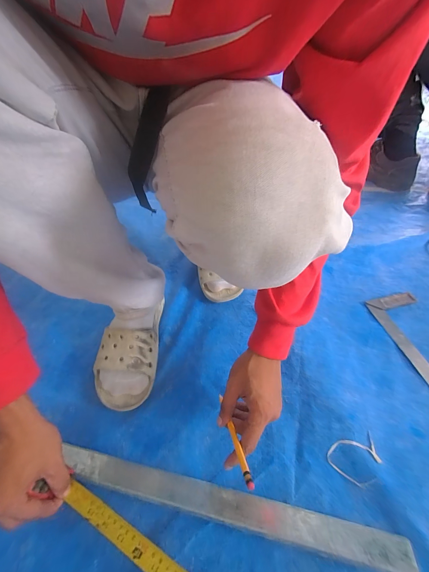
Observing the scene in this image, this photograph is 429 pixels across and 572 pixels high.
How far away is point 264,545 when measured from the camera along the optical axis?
32.0cm

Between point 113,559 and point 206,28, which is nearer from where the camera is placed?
point 206,28

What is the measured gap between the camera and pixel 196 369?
0.479 metres

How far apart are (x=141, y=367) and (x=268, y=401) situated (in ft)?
0.758

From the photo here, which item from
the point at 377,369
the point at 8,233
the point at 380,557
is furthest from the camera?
the point at 377,369

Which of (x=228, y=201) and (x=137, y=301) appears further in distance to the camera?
(x=137, y=301)

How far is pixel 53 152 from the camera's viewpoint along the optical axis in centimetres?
19.8

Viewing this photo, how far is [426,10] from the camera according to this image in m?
0.174

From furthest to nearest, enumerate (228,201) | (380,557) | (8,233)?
(380,557)
(8,233)
(228,201)

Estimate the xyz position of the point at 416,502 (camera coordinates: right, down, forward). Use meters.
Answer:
(0.259, 0.278, 0.336)

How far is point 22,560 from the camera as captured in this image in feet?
1.084

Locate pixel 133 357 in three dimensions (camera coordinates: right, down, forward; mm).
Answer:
(-141, 124, 456)

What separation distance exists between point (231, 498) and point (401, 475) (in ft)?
0.753

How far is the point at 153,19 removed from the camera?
0.168m

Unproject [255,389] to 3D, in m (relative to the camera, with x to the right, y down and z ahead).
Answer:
(0.052, 0.131, 0.331)

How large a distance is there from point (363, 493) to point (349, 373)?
16.3 cm

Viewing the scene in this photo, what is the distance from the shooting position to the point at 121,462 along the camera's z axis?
0.389 metres

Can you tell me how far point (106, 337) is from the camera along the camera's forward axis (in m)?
0.493

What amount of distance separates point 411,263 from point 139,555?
0.751 m

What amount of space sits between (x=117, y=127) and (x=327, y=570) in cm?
57.7

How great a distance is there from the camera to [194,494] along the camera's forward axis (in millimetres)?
348

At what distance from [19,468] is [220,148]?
0.382m

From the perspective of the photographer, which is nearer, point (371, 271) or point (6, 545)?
point (6, 545)
